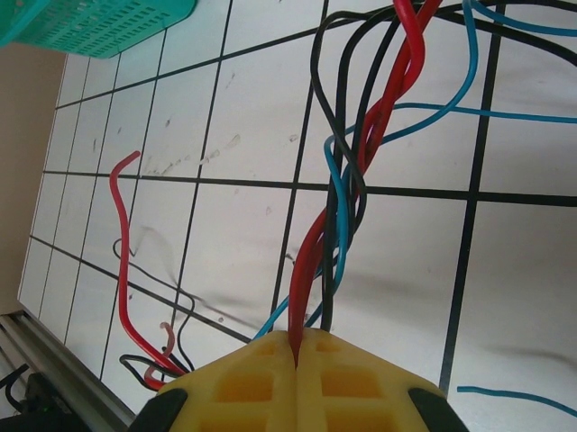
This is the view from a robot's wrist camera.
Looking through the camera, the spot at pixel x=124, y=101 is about 39 cm away.
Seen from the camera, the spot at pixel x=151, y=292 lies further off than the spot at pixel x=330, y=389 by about 23 cm.
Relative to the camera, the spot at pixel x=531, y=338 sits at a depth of 13 cm.
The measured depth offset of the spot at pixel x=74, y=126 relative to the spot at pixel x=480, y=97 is 33 cm.
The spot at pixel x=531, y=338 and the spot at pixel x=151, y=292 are 27 cm apart.
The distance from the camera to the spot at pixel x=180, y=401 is 6 cm.
